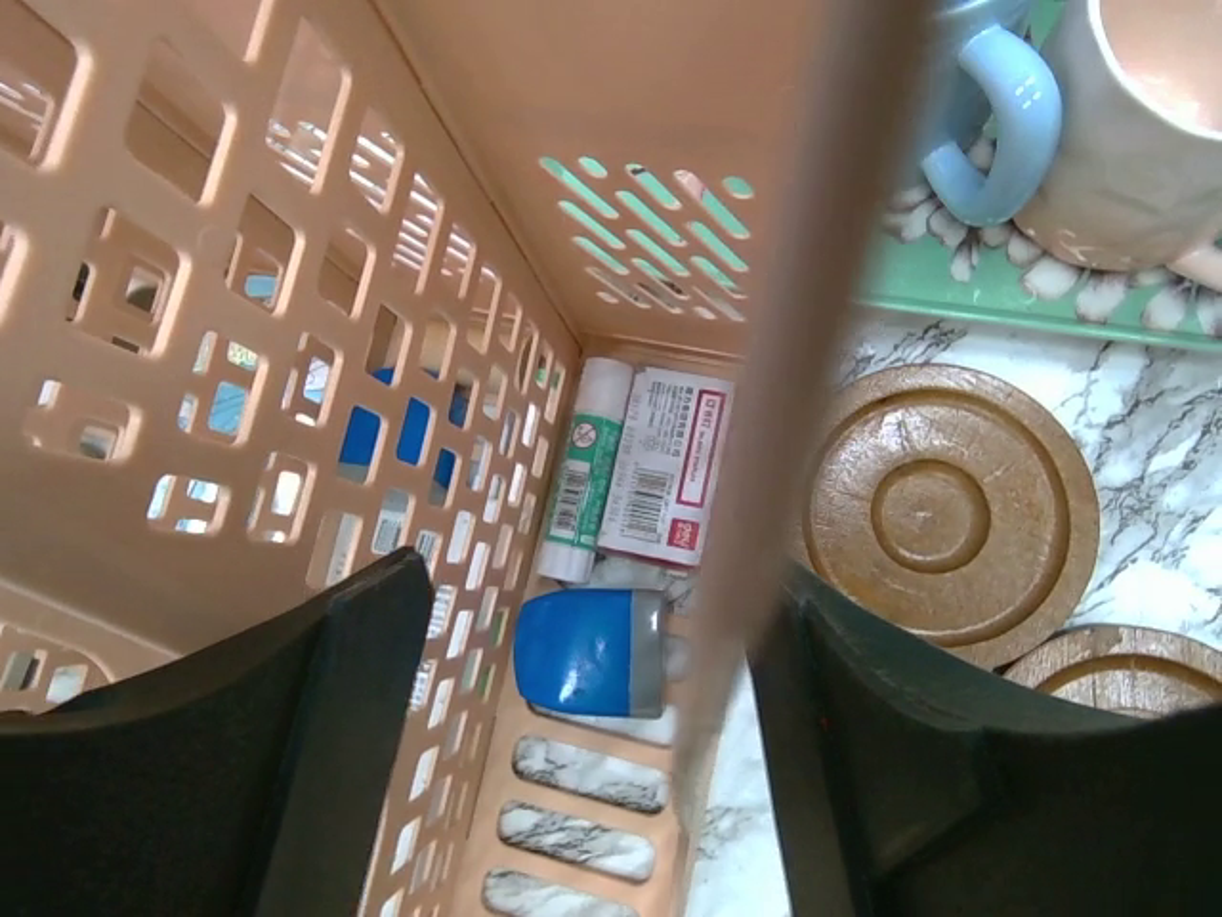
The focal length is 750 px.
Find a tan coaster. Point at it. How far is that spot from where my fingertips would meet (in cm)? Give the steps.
Where the fingertips would meet: pixel (581, 561), depth ≈ 14.9 cm
Tan coaster: pixel (951, 516), depth ≈ 26.4 cm
Forward = object depth − fingertip depth = 26.4 − 14.9 = 11.5 cm
Right of the fingertips ≈ 12.5 cm
Down from the fingertips ≈ -0.1 cm
Total distance = √(forward² + right² + down²) = √(11.5² + 12.5² + (-0.1)²) = 17.0 cm
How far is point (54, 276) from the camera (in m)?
0.08
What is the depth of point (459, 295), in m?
0.18
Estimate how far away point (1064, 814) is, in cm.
4.9
